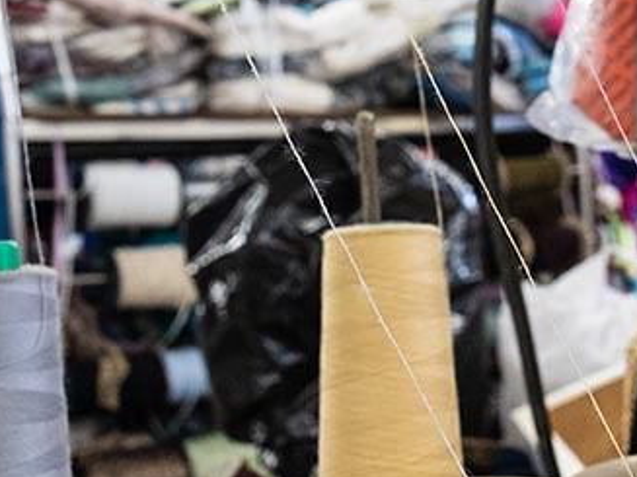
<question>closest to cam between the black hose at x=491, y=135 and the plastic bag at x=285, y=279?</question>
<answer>The black hose.</answer>
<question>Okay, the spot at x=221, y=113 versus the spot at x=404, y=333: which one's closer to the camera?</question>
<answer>The spot at x=404, y=333.</answer>
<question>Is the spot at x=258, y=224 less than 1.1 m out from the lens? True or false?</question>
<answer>False.</answer>
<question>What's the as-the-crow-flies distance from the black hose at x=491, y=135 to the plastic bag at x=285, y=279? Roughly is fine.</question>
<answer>0.8 m.</answer>
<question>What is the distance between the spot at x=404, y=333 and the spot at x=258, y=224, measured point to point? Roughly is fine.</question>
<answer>1.1 m.</answer>
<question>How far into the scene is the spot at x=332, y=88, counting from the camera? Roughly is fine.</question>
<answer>2.9 m.</answer>
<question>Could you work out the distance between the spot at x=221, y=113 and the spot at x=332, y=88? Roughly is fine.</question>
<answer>0.2 m.</answer>
